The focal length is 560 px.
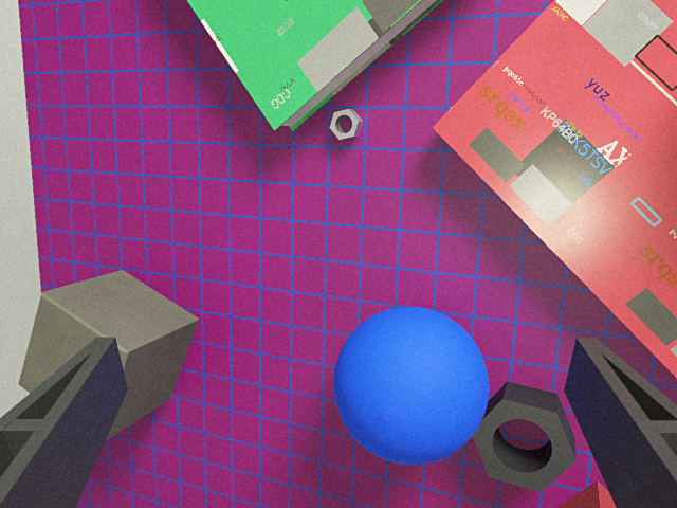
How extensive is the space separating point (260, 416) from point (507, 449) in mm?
135

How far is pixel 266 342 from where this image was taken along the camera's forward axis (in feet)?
1.014

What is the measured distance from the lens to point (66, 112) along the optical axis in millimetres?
333

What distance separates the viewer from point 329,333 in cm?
29.4

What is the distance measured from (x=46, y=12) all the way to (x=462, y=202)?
264 mm

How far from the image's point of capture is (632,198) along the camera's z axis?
21.7 cm

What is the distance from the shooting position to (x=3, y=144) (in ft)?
5.074

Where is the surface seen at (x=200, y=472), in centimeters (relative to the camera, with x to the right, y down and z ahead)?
(-8.4, 13.3, 34.3)

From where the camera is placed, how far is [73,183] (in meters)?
0.341

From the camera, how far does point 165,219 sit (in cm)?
32.0

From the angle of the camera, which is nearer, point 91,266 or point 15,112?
point 91,266

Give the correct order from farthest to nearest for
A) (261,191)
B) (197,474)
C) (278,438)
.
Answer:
(197,474) > (278,438) > (261,191)

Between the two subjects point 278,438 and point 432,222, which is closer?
point 432,222

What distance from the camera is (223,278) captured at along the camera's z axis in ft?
1.024

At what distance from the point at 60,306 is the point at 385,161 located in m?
0.176

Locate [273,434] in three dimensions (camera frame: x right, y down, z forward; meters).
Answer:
(-0.037, 0.102, 0.318)

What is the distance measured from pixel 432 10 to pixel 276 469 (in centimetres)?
25.3
